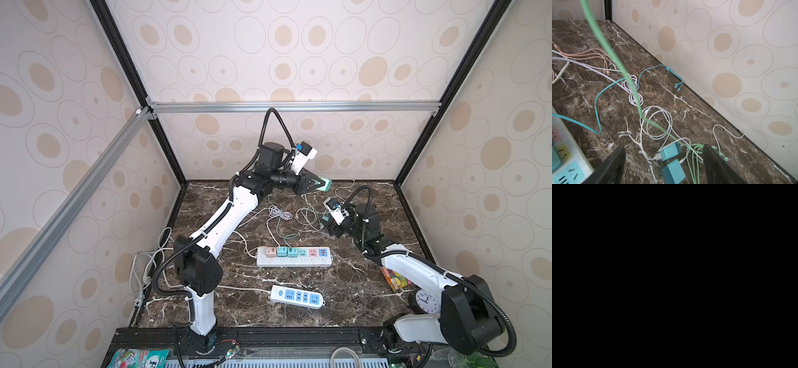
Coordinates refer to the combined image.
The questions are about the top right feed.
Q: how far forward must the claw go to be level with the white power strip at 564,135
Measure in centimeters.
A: Estimated 8.9 cm.
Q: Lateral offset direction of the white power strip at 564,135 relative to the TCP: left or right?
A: left
